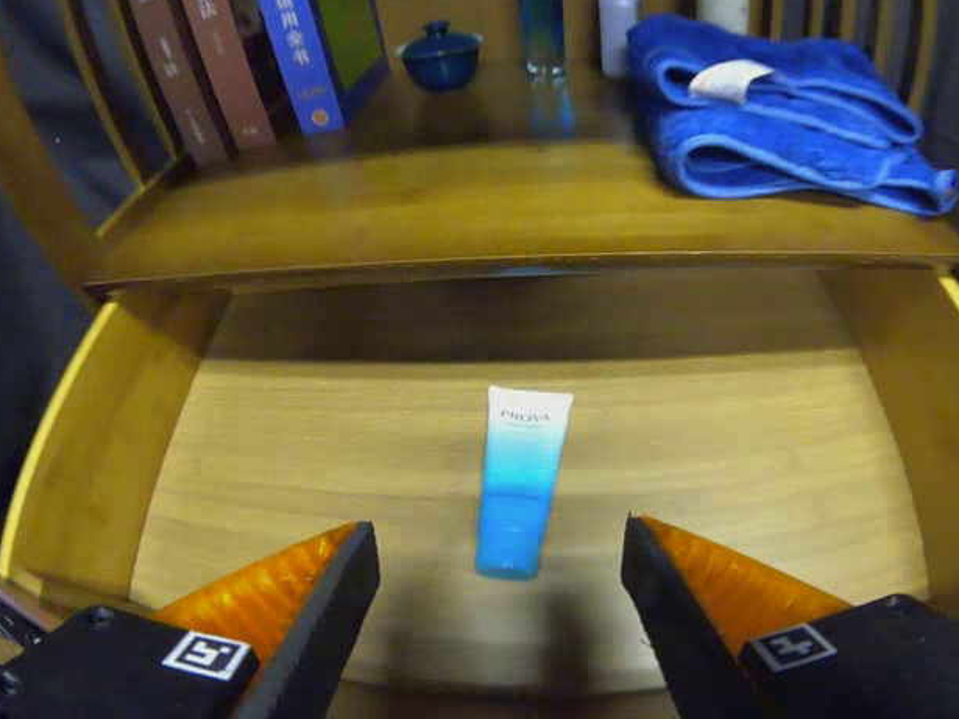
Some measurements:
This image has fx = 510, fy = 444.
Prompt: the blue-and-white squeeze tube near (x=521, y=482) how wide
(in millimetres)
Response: 39 millimetres

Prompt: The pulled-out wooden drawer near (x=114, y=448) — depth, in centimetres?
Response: 24.1 centimetres

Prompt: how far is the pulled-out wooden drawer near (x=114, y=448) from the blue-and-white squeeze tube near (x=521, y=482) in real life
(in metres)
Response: 0.250 metres

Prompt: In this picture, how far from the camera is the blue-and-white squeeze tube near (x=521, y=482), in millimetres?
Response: 253 millimetres

